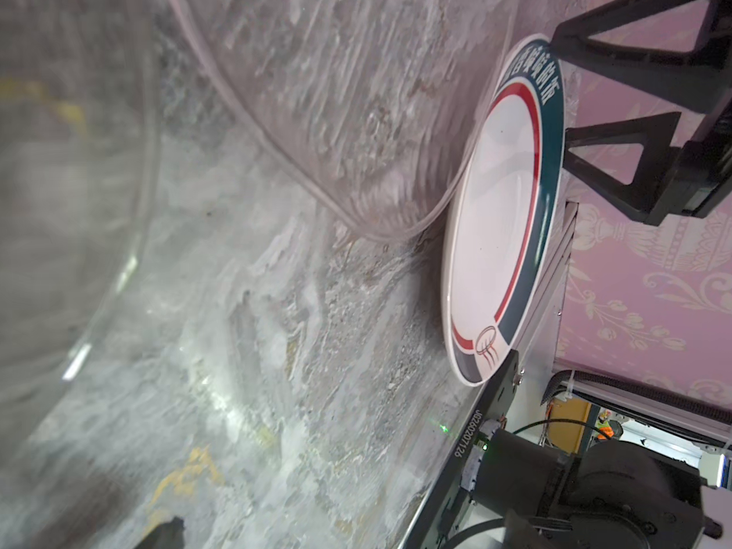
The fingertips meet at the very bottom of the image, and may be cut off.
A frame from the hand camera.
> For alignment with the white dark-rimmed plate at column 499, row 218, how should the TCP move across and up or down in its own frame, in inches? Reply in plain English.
To center the white dark-rimmed plate at column 499, row 218 on the tool axis, the gripper moves 4.3 inches right and 1.0 inches up.
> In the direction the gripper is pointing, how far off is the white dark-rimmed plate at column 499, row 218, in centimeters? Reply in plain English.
Counting only the direction the gripper points, the white dark-rimmed plate at column 499, row 218 is ahead of the jaw tips by 19.8 centimeters.
